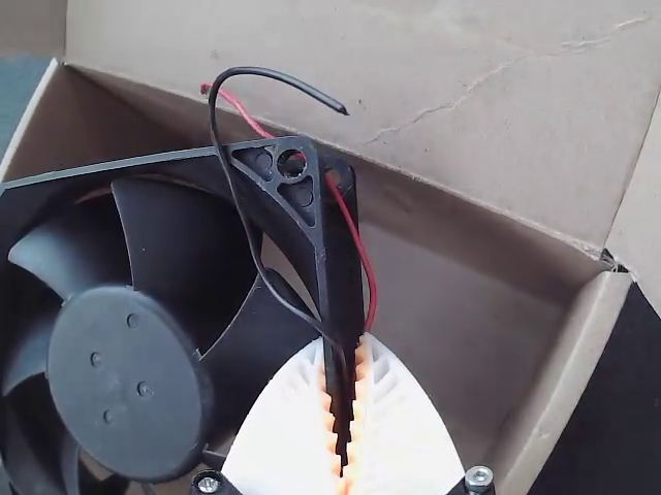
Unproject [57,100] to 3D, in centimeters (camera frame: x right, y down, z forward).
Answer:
(-9.4, -5.3, 16.1)

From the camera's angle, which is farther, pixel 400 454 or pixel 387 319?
pixel 387 319

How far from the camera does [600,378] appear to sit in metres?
0.174

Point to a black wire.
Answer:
(235,196)

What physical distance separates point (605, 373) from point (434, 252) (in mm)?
77

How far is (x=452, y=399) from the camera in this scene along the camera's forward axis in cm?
18.9

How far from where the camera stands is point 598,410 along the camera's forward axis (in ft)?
0.565

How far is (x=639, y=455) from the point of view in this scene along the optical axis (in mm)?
163

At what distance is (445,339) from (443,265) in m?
0.026

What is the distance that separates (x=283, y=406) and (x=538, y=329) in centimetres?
10.3

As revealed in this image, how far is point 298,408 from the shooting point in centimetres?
11.9

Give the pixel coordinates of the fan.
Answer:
[133,352]

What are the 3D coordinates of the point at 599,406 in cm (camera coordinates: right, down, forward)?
(9.1, 5.1, 17.2)

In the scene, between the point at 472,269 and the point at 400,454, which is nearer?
the point at 400,454

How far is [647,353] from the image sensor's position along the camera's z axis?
17.0cm

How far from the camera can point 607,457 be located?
0.550 ft

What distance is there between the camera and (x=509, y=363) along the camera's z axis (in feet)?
0.606

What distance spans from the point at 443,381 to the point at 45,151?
159mm
